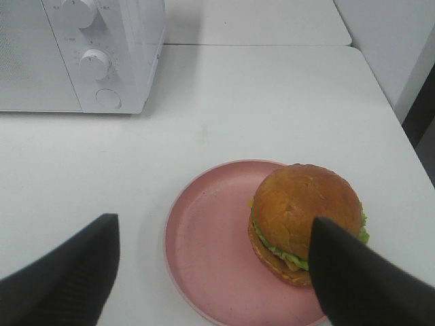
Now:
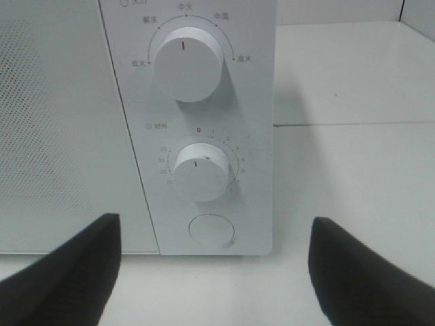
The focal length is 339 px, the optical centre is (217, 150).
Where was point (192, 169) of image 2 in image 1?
[88, 62]
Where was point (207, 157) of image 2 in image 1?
[95, 56]
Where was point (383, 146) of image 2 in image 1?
[236, 60]
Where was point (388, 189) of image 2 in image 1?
[225, 85]
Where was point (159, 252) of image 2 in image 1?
[82, 111]
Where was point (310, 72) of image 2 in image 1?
[216, 2]
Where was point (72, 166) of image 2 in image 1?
[28, 59]
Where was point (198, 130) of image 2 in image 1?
[91, 42]
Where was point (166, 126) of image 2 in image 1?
[74, 39]
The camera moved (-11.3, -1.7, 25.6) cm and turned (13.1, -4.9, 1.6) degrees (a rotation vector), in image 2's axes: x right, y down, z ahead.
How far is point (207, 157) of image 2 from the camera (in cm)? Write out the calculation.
In image 1: (95, 56)
Lens distortion: small
Corrected for the turn = (95, 56) rotated by (-13.1, 4.9, -1.6) degrees = (129, 140)
Disparity in x = 129 - 207 = -78 px
Pixels from centre = 129 - 217 = -88 px
Depth = (focal length * move right - pixels from centre * move ahead) / disparity = (339 * (-11.3) - (-88) * 25.6) / (-78) = (-3830.7 - (-2252.8)) / (-78) = -1577.9 / (-78) = 20.2 cm
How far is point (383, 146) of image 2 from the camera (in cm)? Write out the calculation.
In image 1: (236, 60)
Lens distortion: small
Corrected for the turn = (236, 60) rotated by (-13.1, 4.9, -1.6) degrees = (263, 138)
Disparity in x = 263 - 383 = -120 px
Pixels from centre = 263 - 217 = 46 px
Depth = (focal length * move right - pixels from centre * move ahead) / disparity = (339 * (-11.3) - 46 * 25.6) / (-120) = (-3830.7 - 1177.6) / (-120) = -5008.3 / (-120) = 41.7 cm
